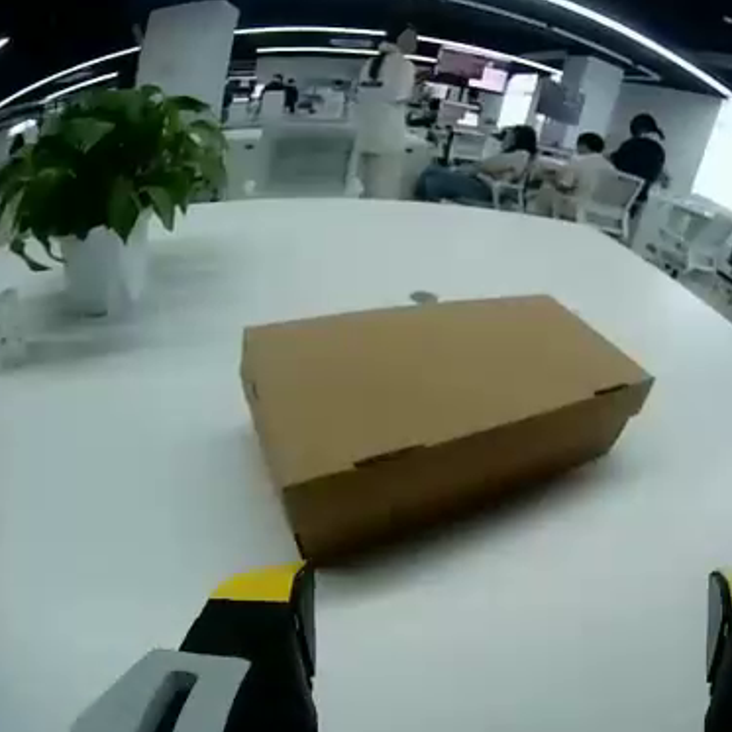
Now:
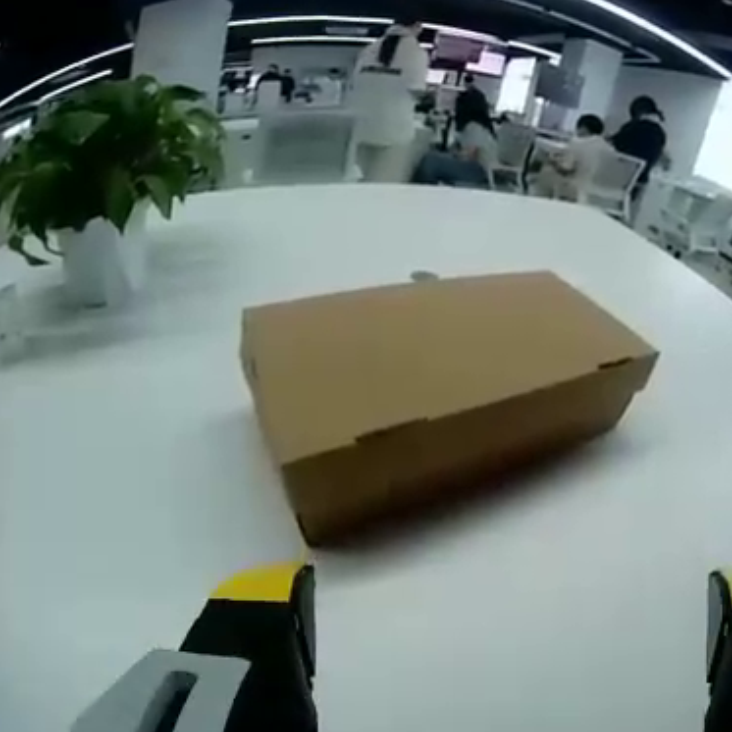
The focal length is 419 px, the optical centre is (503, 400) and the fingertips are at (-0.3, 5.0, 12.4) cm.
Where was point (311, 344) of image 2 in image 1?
[312, 366]
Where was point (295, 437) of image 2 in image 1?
[296, 459]
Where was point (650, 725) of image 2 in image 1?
out of view
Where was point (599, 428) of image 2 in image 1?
[593, 453]
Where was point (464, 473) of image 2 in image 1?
[461, 496]
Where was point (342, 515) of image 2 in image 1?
[341, 535]
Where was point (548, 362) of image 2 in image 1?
[546, 385]
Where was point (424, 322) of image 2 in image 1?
[424, 345]
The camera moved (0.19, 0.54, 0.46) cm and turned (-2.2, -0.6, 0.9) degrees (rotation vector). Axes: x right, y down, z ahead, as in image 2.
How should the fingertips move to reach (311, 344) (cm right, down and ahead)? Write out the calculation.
Match in image 1: (312, 366)
Lens distortion: too large to triangulate
Depth by eye ≈ 24.4 cm
Right of the camera ≈ -12.2 cm
Down from the camera ≈ -3.6 cm
From the fingertips = (right, down, depth) - fingertips = (-12.2, -3.6, 24.4) - (-0.3, 5.0, 12.4) = (-11.9, -8.6, 12.0) cm
Is that point where the fingertips would close? no
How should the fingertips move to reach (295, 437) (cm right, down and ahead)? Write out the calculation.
Match in image 1: (296, 459)
Lens distortion: too large to triangulate
Depth by eye ≈ 18.8 cm
Right of the camera ≈ -10.3 cm
Down from the camera ≈ 1.8 cm
From the fingertips = (right, down, depth) - fingertips = (-10.3, 1.8, 18.8) - (-0.3, 5.0, 12.4) = (-10.0, -3.2, 6.4) cm
Is that point where the fingertips would close? no
